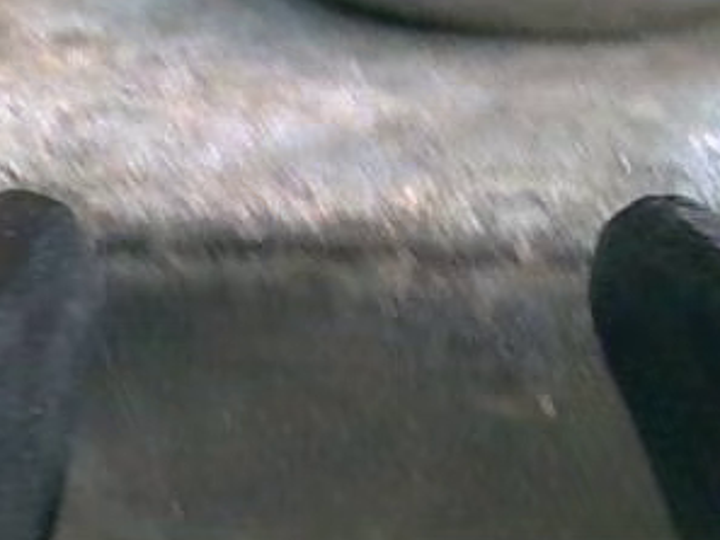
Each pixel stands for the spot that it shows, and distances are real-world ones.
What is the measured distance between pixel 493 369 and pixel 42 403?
0.081m

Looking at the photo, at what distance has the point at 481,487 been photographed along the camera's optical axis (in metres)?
0.158

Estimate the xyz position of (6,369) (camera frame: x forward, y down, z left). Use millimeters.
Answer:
(70, 7, 26)

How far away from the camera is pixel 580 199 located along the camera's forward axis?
142 millimetres

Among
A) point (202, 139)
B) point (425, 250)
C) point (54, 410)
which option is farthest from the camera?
point (202, 139)

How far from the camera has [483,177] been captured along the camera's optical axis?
5.78 inches

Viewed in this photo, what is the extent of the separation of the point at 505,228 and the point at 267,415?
0.151 feet

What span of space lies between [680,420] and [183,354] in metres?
0.078

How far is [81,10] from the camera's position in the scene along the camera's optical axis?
0.209 m

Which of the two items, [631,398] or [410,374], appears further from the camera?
[410,374]

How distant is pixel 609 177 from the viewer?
146mm

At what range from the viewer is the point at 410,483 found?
159mm

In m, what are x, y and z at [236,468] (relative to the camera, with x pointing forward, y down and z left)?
(0.160, 0.031, 0.020)

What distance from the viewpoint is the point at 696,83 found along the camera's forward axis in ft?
0.556

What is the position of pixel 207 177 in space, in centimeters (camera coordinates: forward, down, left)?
(14.8, -1.4, 2.3)

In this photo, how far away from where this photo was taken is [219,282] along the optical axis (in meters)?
0.137

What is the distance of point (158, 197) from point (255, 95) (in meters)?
0.035

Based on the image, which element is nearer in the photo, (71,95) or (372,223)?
(372,223)

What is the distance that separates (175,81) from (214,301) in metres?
0.055

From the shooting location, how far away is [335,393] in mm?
148

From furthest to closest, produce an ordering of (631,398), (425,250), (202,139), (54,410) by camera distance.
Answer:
1. (202,139)
2. (425,250)
3. (631,398)
4. (54,410)

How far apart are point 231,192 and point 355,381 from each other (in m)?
0.033

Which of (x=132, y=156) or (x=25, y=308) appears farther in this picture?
(x=132, y=156)
